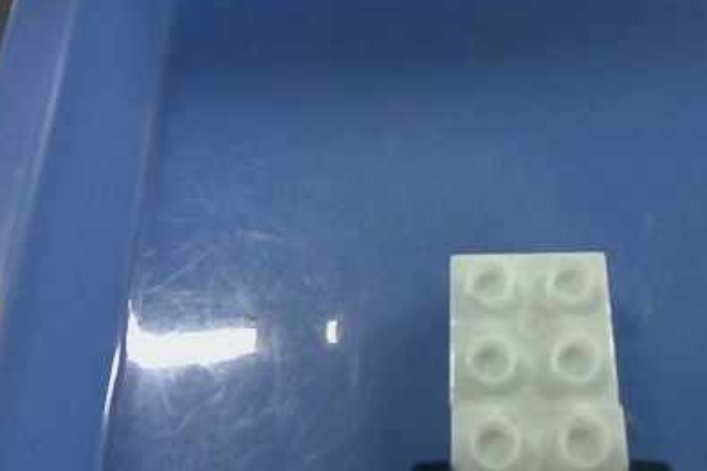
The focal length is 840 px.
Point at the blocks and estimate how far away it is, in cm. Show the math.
Position in the image: (534, 358)
Opposite edges: (450, 427), (624, 424)
Apparent size = sqrt((624 - 450)**2 + (427 - 424)**2) = 174 px
Physical size ~ 3.2 cm
Distance from the camera = focal length * physical size / apparent size = 840 * 3.2 / 174 = 15.4 cm
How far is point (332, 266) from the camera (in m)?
0.194
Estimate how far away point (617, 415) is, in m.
0.156
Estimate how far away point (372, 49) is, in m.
0.224
